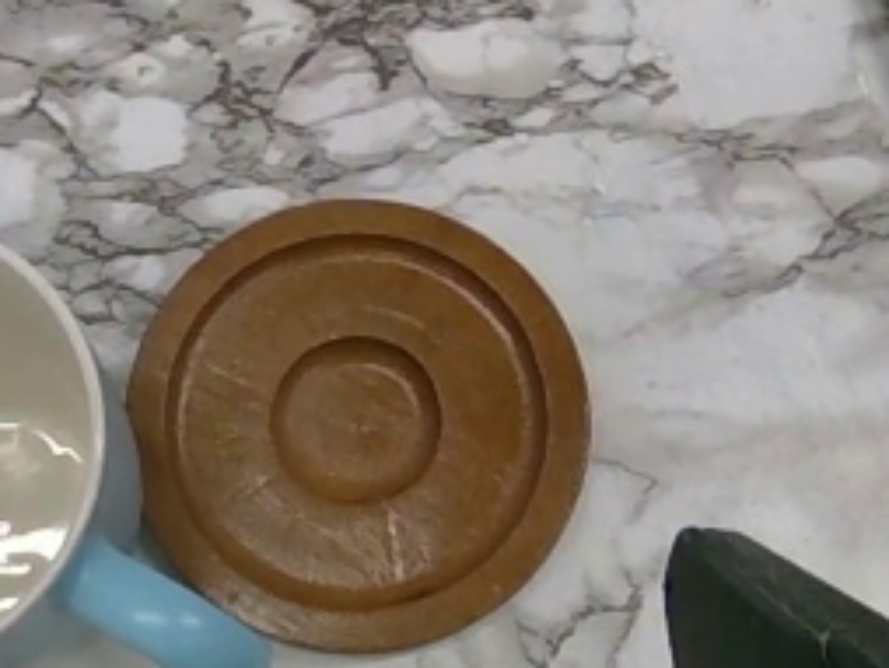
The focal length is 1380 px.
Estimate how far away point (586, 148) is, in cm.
34.9
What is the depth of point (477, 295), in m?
0.33
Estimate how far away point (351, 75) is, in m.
0.36
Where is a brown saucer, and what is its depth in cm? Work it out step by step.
Pixel: (358, 393)
Edges: (325, 203), (399, 648)
Size in the image = sqrt((399 - 325)^2 + (648 - 203)^2) = 451 px
Real size: about 10.8 cm
Depth = focal length * real size / size in the image = 1380 * 10.8 / 451 = 33.0 cm
